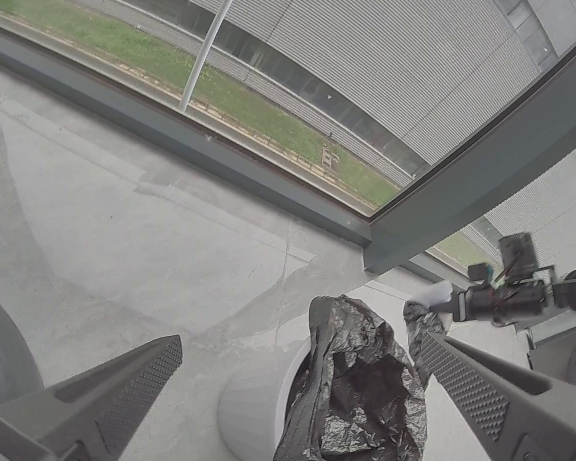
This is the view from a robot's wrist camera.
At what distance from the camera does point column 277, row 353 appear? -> Around 18.9 inches.
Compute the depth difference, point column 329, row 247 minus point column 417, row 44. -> Point column 329, row 247 is 12.4 inches farther back.
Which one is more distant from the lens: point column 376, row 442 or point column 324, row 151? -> Point column 324, row 151 is further.
